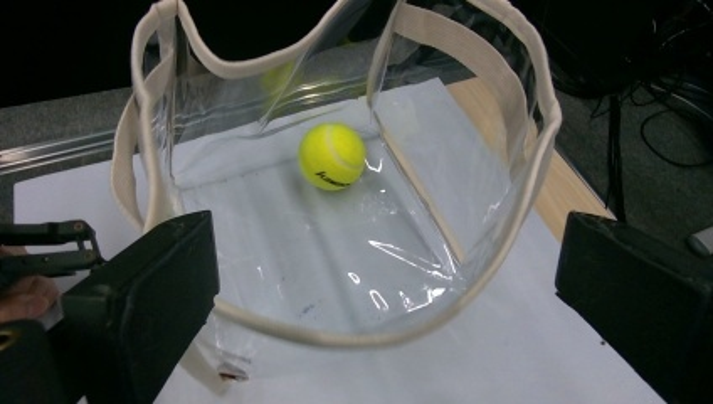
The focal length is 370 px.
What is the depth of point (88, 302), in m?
0.053
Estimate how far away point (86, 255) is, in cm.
24.6
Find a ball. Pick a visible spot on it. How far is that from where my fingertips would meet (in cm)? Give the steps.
Where the fingertips would meet: pixel (384, 223), depth ≈ 11.2 cm
Ball: pixel (332, 157), depth ≈ 35.4 cm
Forward = object depth − fingertip depth = 35.4 − 11.2 = 24.2 cm
Right of the fingertips ≈ -3.2 cm
Down from the fingertips ≈ -4.9 cm
Distance = √(forward² + right² + down²) = √(24.2² + (-3.2)² + (-4.9)²) = 24.9 cm
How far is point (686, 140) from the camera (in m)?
1.369
